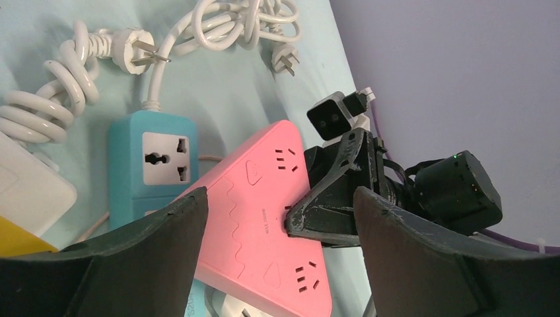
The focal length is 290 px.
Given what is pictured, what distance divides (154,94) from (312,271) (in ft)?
0.545

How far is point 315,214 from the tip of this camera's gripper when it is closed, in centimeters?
6.2

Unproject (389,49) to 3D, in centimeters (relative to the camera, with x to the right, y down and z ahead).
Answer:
(19.9, -20.3, 52.6)

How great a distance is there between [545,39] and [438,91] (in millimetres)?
152

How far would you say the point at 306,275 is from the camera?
0.189 metres

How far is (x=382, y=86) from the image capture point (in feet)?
1.828

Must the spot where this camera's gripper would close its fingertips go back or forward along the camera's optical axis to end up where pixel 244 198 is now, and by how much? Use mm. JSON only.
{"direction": "forward", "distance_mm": 24}

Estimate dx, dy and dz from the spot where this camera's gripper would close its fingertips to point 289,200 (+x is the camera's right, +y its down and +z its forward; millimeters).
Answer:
(7, 10, 51)

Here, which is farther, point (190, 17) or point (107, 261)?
point (190, 17)

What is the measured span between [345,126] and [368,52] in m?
0.319

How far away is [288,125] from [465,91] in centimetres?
42.4

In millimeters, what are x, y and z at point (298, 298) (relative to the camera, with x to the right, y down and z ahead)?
(10, 89, 179)

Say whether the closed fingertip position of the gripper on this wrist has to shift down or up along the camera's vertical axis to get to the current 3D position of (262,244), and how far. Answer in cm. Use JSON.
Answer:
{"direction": "down", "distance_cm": 3.3}

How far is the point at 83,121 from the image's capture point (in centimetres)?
18.0

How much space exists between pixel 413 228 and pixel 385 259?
0.021 meters

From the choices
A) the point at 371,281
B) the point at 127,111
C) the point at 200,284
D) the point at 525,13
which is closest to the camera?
the point at 371,281

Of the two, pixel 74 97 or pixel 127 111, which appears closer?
pixel 74 97

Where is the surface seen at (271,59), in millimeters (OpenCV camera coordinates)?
(-13, -122, 346)

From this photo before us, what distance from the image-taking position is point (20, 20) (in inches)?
6.45

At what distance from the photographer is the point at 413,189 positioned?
0.283 m

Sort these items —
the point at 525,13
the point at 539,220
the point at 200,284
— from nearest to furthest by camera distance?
the point at 200,284, the point at 525,13, the point at 539,220

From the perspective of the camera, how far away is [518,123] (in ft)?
1.542

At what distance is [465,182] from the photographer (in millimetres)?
246

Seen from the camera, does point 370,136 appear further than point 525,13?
No

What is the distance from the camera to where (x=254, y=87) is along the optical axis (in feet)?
1.037

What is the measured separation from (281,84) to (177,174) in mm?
208

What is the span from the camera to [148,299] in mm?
85
